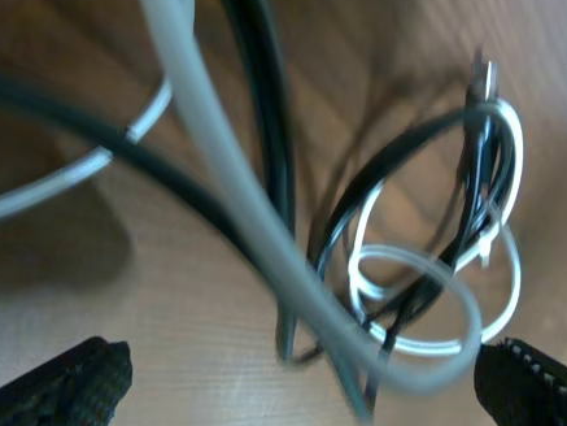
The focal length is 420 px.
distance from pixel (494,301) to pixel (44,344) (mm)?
332 millimeters
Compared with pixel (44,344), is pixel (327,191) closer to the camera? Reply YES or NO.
NO
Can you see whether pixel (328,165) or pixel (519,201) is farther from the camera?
Pixel (519,201)
